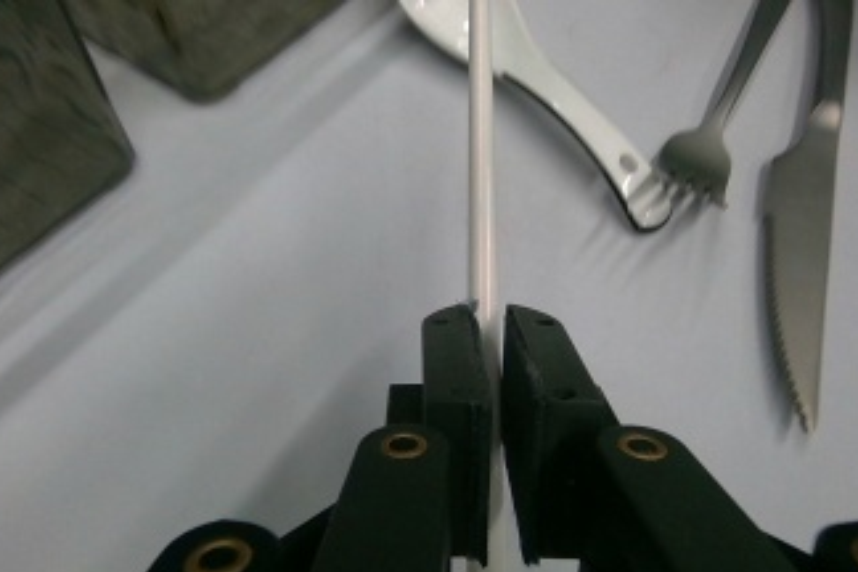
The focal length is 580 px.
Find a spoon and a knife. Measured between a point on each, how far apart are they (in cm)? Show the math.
Spoon: pixel (520, 64), depth ≈ 19.1 cm
Knife: pixel (801, 170), depth ≈ 18.9 cm
Gap across the image ≈ 10.0 cm
Depth gap = 19.1 − 18.9 = 0.2 cm
Straight-line distance = √(gap across the image² + depth gap²) = √(10.0² + 0.2²) = 10.0 cm
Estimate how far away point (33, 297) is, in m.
0.149
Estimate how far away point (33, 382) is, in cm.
13.9
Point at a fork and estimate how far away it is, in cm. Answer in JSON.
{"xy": [692, 160], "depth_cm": 18.8}
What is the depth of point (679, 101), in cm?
20.7
